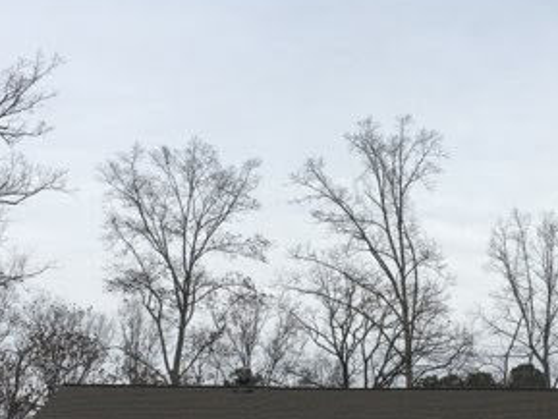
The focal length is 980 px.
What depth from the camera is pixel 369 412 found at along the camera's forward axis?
62.6 feet

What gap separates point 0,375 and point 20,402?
1.55m

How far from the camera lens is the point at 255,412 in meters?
19.0

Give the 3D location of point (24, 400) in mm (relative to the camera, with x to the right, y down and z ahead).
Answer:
(-10134, 7690, 39920)

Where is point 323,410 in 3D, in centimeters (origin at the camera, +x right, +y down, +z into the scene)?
(88, 398, 1917)

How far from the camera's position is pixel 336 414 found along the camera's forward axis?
61.8 feet

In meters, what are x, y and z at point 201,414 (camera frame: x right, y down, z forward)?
(-1.48, 3.94, 18.81)

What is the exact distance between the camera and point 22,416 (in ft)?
132

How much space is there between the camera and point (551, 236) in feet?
121

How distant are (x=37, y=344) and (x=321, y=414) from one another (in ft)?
77.7

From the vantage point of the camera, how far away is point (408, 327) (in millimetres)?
35535

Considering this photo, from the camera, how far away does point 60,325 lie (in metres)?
42.4

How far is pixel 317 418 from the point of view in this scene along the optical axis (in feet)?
60.9

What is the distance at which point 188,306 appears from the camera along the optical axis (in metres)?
37.4

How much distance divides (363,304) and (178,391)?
17.4 metres

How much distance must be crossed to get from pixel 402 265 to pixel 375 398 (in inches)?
646
